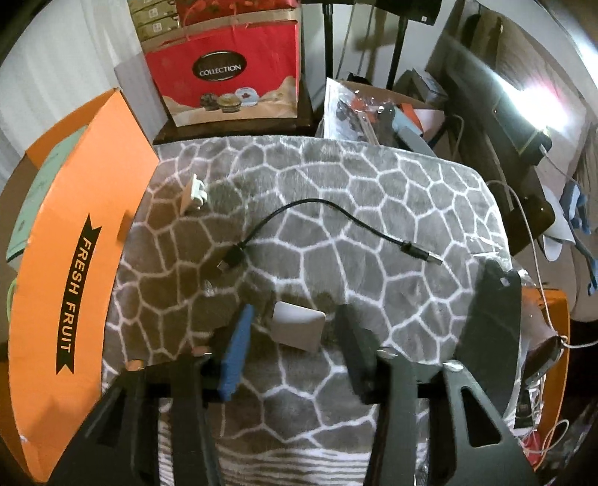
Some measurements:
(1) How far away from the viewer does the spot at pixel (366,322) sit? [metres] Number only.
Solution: 0.129
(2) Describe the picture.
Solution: A two-fingered gripper reaches over a surface covered in a grey cloth with a white web-like pattern, where a small pale square object, a short black cable and a small white item lie, with boxes and clutter around it.
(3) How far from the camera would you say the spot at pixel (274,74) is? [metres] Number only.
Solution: 0.381
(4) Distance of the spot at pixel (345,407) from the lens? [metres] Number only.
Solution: 0.108
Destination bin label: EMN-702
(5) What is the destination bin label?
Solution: The destination bin label is EMN-702.
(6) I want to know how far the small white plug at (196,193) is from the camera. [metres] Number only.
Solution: 0.149
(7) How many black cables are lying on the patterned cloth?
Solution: There is one black cable on the cloth.
